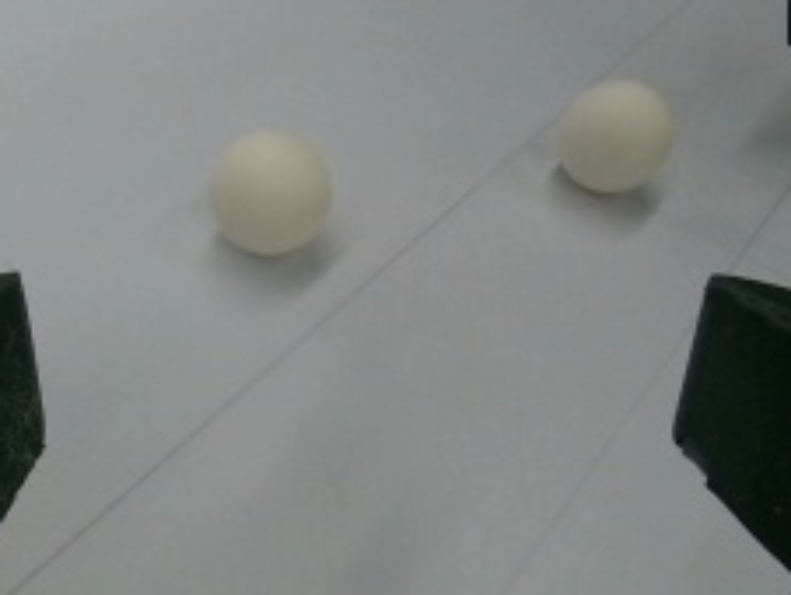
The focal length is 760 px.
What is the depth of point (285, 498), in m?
0.205
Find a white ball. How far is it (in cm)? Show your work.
Position in the image: (617, 120)
Opposite edges: (558, 136), (670, 136)
Size in pixels = 670 − 558 = 112 px
Physical size ≈ 3.8 cm
Depth = focal length × physical size ÷ size in pixels = 760 × 3.8 ÷ 112 = 25.8 cm
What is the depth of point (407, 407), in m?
0.226
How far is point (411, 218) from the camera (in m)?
0.277
